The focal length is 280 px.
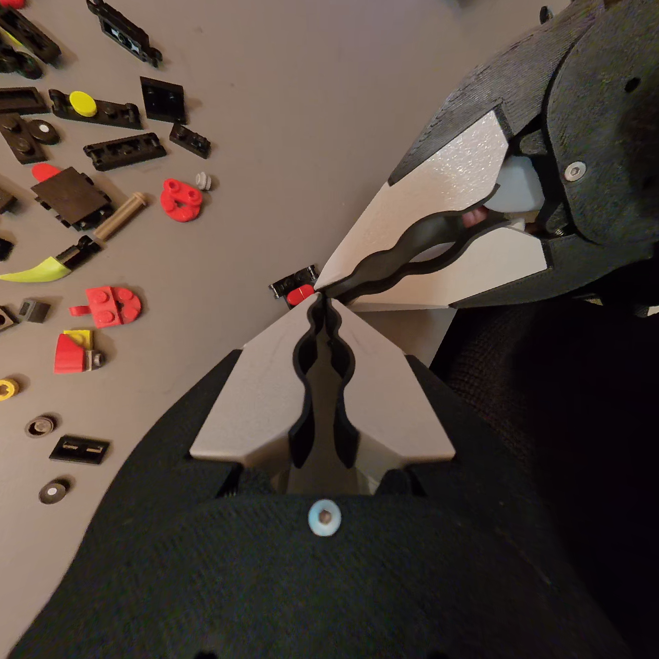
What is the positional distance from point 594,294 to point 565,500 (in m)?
0.216

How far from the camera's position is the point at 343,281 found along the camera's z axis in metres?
0.140

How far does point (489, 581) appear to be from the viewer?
43 millimetres

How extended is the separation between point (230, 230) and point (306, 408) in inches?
4.20

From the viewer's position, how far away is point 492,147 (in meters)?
0.100

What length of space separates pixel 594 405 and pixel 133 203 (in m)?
0.260

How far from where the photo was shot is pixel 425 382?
0.277 feet

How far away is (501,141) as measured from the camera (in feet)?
0.323

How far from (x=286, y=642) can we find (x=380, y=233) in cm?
12.4

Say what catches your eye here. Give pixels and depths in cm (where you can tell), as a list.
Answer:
- red tile (299, 295)
- grey table (285, 107): 15.6 cm

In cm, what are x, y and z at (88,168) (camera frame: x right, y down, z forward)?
(-10.0, -6.7, 11.4)

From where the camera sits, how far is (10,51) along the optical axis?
0.101m

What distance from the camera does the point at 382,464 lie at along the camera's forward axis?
6.7 cm

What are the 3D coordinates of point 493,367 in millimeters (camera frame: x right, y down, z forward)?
(109, 26, 185)

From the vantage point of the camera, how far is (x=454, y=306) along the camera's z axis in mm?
131

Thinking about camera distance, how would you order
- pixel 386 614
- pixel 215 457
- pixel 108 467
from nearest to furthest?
1. pixel 386 614
2. pixel 215 457
3. pixel 108 467

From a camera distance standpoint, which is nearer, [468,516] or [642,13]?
[468,516]

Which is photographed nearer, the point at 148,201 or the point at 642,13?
the point at 642,13
